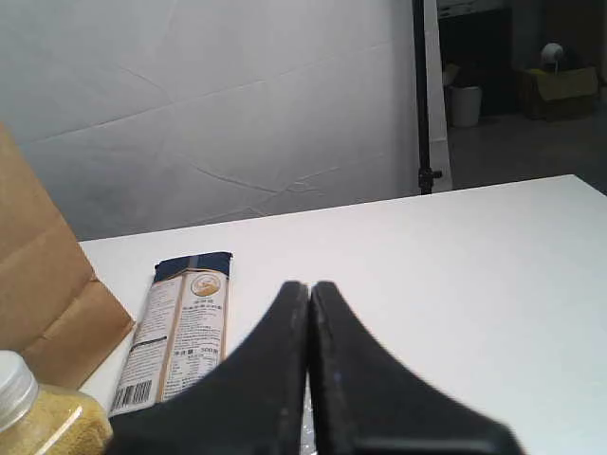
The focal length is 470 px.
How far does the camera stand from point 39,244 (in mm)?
406

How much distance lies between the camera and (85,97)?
2.953 feet

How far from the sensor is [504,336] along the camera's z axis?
0.409 metres

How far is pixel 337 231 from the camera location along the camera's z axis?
633 mm

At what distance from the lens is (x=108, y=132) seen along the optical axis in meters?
0.925

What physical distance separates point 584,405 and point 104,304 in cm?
42.2

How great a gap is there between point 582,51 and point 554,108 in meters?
0.362

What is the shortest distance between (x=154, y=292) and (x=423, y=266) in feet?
1.006

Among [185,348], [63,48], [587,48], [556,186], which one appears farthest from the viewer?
[587,48]

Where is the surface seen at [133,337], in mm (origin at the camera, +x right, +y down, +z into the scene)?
(-173, 133, 482)

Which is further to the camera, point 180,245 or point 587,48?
point 587,48

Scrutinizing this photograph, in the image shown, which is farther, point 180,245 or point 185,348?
point 180,245

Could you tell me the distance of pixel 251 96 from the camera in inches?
34.70

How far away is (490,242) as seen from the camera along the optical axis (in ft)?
1.806

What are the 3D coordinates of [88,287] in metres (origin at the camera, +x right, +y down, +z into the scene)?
(-0.207, 0.077, 0.458)

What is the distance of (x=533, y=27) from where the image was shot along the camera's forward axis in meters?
2.642

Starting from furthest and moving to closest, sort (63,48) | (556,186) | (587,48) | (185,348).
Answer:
(587,48) > (63,48) > (556,186) > (185,348)

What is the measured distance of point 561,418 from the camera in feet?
1.076

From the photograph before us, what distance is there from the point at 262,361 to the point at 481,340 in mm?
381

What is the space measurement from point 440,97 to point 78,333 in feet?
2.267

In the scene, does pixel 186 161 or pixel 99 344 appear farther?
pixel 186 161

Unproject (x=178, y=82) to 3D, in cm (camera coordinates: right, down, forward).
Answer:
(-23.2, -23.6, 88.1)

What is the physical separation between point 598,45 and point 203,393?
318.6 centimetres
